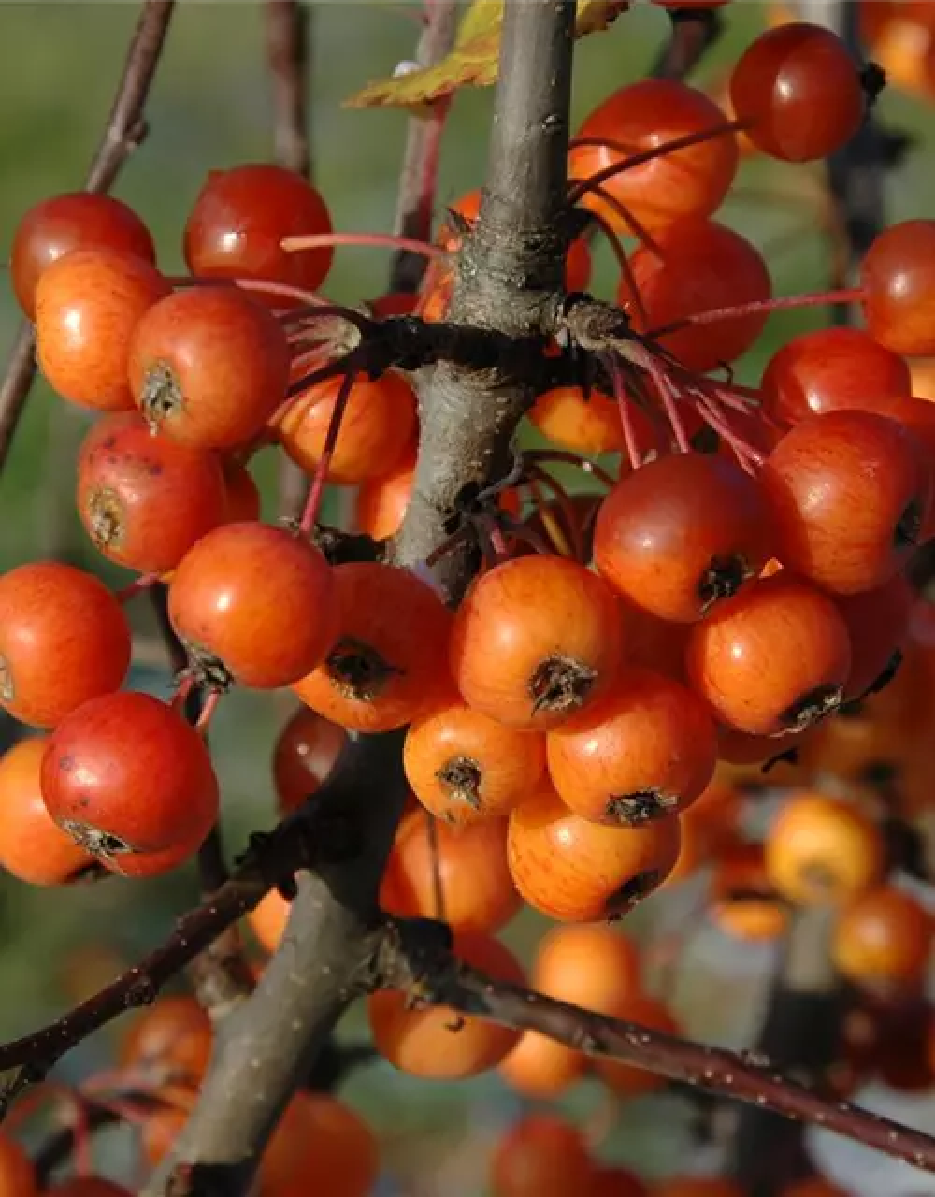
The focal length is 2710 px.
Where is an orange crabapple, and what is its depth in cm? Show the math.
Pixel: (683, 535)
Edges: (599, 569), (765, 500)
Apparent size = √((765 - 599)² + (569 - 500)²) = 180 px
Actual size ≈ 1.5 cm
Depth = focal length × actual size / apparent size = 2710 × 1.5 / 180 = 22.6 cm
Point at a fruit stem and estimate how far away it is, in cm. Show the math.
Pixel: (762, 307)
Edges: (647, 333), (863, 290)
Apparent size = √((863 - 647)² + (333 - 290)²) = 220 px
Actual size ≈ 2.0 cm
Depth = focal length × actual size / apparent size = 2710 × 2.0 / 220 = 24.6 cm
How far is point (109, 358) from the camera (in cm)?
22.6
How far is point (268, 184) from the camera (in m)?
0.255
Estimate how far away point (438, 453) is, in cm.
24.2
